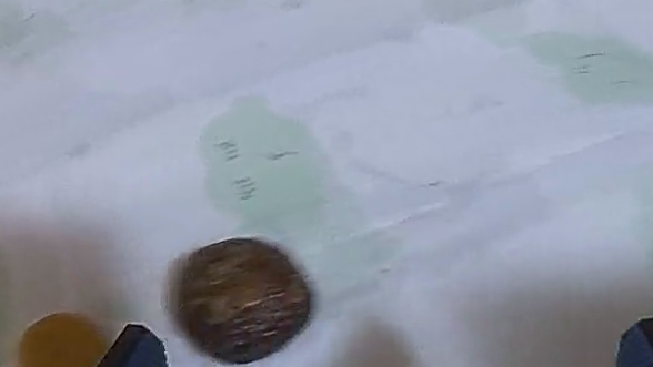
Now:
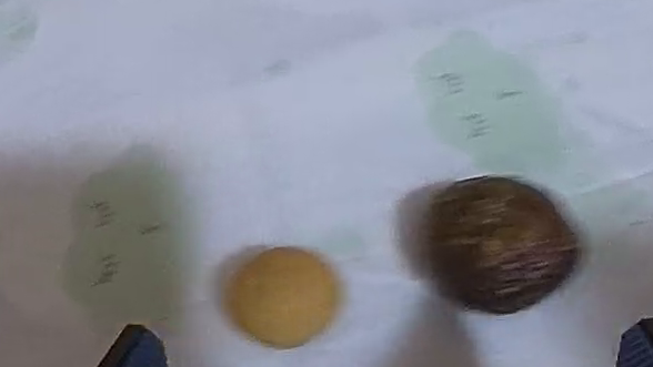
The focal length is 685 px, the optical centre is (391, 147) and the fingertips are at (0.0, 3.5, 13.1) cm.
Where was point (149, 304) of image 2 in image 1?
out of view
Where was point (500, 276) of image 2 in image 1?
[229, 331]
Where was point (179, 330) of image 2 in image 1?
out of view
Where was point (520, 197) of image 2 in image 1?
[254, 257]
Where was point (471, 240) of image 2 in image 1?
[202, 299]
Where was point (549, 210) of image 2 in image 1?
[283, 266]
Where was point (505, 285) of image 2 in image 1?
[235, 339]
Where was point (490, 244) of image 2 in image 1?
[217, 303]
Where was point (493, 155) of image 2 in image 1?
[257, 216]
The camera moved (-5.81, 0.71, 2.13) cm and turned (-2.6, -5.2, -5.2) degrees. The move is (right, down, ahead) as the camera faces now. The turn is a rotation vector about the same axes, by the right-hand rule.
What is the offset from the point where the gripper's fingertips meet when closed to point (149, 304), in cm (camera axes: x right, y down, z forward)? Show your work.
Match in image 1: out of view, so can't triangulate
Depth by eye ≈ 17.6 cm
Right of the camera ≈ -6.6 cm
Down from the camera ≈ 4.3 cm
Offset = (right, down, depth) − fingertips = (-6.6, 4.3, 17.6) − (0.0, 3.5, 13.1) = (-6.6, 0.8, 4.5) cm
Between the fingers? no
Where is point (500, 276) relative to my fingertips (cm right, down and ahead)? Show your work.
Match in image 1: (229, 331)
Lens distortion: small
With the camera's turn undone = (229, 331) rotated by (2.6, 5.2, 5.2) degrees = (281, 283)
Parallax in x = 281 − 500 = -219 px
Pixels from centre = 281 − 391 = -110 px
Depth = (focal length × move right − pixels from centre × move ahead) / parallax = (685 × (-5.81) − (-110) × 2.13) / (-219) = (-3979.85 − (-234.3)) / (-219) = -3745.55 / (-219) = 17.1 cm
Right of the camera = (x − centre x) × depth / focal length = (500 − 391) × 17.1 / 685 = 2.7 cm
Down from the camera = (y − centre y) × depth / focal length = (276 − 147) × 17.1 / 685 = 3.2 cm
Offset = (right, down, depth) − fingertips = (2.7, 3.2, 17.1) − (0.0, 3.5, 13.1) = (2.7, -0.3, 4.0) cm
Between the fingers? no
